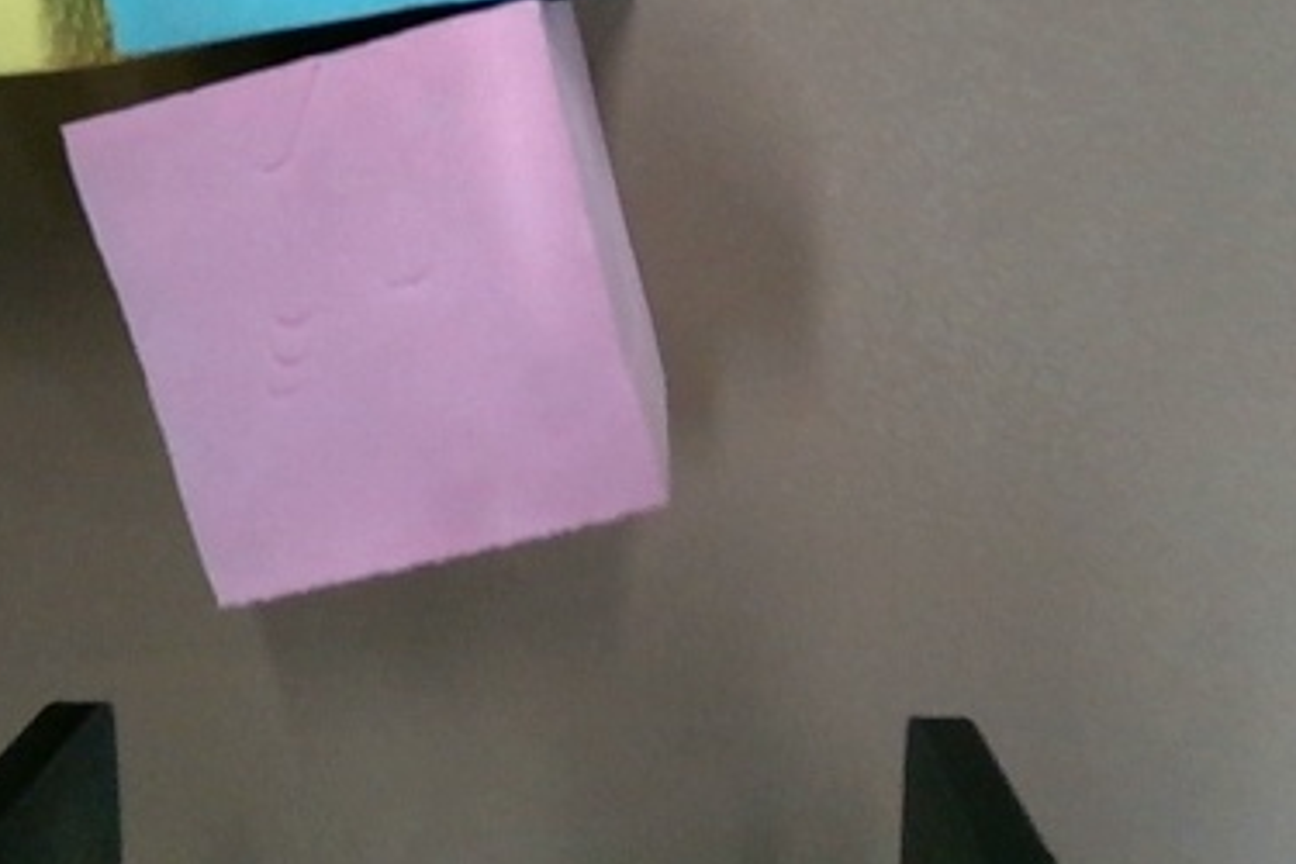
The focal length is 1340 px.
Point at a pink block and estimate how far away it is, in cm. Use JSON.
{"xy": [368, 254], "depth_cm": 15.7}
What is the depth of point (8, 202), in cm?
21.8
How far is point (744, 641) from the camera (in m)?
0.23
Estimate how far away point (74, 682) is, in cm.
23.7
